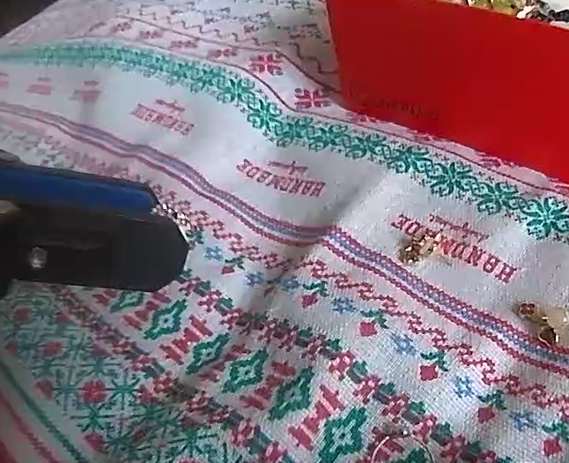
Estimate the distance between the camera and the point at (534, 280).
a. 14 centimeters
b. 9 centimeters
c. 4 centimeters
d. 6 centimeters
a
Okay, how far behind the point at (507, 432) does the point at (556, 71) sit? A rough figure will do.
3 centimeters
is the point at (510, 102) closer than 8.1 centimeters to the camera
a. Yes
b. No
b
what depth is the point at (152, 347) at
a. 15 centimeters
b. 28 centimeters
a
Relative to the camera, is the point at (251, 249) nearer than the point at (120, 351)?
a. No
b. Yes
a
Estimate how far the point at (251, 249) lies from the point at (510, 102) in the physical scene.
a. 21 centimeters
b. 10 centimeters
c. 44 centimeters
b
